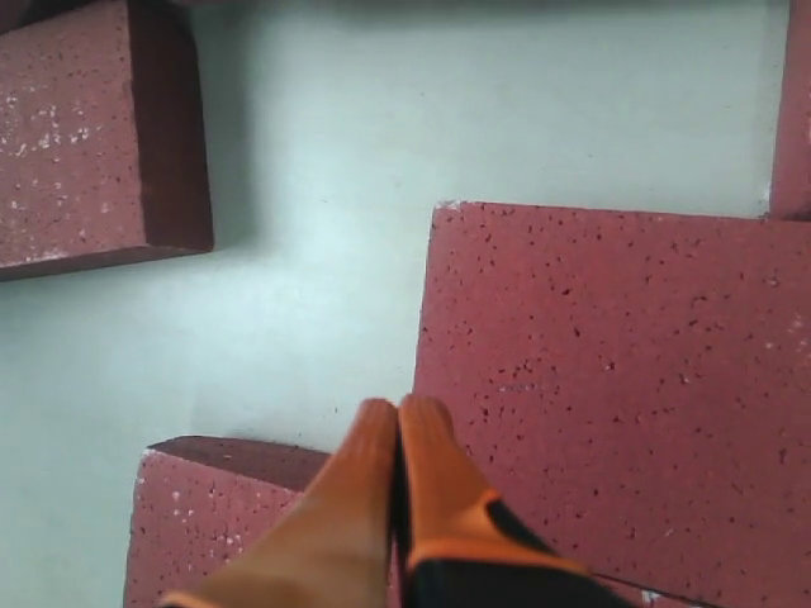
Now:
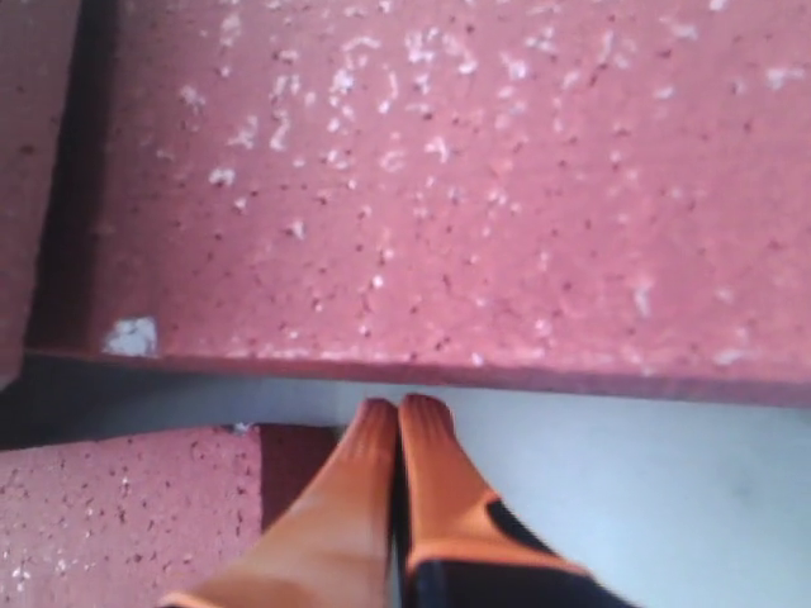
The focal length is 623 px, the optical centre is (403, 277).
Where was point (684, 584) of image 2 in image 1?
[502, 67]
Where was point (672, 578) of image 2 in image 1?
[496, 64]
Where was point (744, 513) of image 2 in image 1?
[539, 21]
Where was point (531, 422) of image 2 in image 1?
out of view
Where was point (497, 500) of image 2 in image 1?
on the gripper
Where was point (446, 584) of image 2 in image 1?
on the gripper
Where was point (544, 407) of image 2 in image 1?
out of view
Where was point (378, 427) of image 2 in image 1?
on the gripper
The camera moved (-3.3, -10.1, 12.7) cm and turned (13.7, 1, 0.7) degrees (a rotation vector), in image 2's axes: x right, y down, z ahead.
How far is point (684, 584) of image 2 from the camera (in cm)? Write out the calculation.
Match in image 1: (502, 67)
Lens distortion: small
Corrected for the turn = (502, 67) rotated by (-13.7, -1, -0.7) degrees = (485, 223)
Parallax in y = 223 - 584 = -361 px
Pixels from centre = 223 - 277 = -54 px
Depth = (focal length × move down - pixels from centre × move ahead) / parallax = (623 × (-10.1) - (-54) × 12.7) / (-361) = (-6292.3 - (-685.8)) / (-361) = -5606.5 / (-361) = 15.5 cm
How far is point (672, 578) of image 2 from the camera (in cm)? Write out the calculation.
Match in image 1: (496, 64)
Lens distortion: small
Corrected for the turn = (496, 64) rotated by (-13.7, -1, -0.7) degrees = (479, 220)
Parallax in y = 220 - 578 = -358 px
Pixels from centre = 220 - 277 = -57 px
Depth = (focal length × move down - pixels from centre × move ahead) / parallax = (623 × (-10.1) - (-57) × 12.7) / (-358) = (-6292.3 - (-723.9)) / (-358) = -5568.4 / (-358) = 15.6 cm
